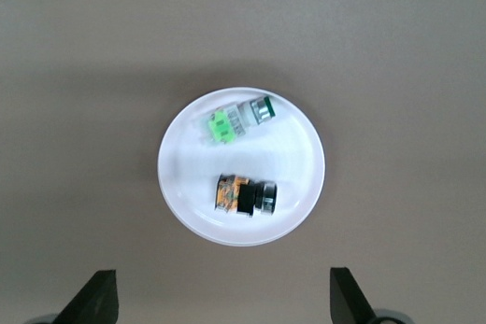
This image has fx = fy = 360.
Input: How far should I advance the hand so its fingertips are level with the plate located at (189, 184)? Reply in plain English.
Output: Close to 25.9 cm.
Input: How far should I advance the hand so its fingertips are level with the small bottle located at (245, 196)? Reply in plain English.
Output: Close to 23.1 cm.
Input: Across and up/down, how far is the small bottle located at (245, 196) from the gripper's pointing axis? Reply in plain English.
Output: It's 1.1 cm right and 2.5 cm down in the gripper's frame.
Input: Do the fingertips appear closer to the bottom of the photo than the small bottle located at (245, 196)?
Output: Yes.
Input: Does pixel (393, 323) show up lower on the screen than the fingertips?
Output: Yes.
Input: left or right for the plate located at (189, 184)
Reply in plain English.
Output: Looks like left.
